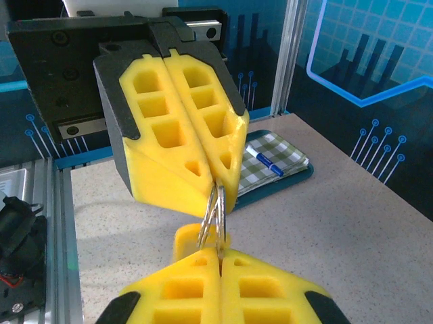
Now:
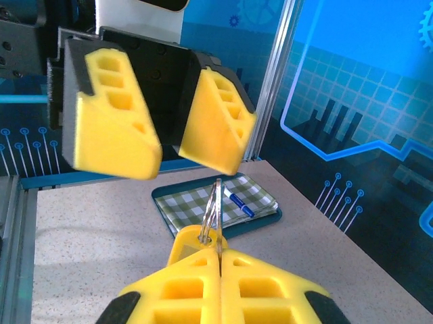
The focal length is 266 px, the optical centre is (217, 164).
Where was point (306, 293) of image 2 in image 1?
on the gripper
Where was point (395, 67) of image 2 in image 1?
out of view
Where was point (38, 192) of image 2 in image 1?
[71, 171]
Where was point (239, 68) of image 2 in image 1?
[255, 13]
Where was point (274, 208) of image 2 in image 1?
[304, 164]
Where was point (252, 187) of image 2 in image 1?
[279, 144]
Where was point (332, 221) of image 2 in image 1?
[370, 172]
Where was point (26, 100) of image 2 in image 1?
hidden
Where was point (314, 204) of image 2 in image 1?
[349, 155]
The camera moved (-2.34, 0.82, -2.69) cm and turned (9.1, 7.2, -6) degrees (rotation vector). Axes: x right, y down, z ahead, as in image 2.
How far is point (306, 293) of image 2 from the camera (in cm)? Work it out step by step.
Same point in image 1: it moves with the camera, so can't triangulate
Estimated depth ~ 6.2 cm
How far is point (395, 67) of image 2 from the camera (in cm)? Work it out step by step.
Same point in image 1: out of view, so can't triangulate
Estimated depth ~ 56.3 cm
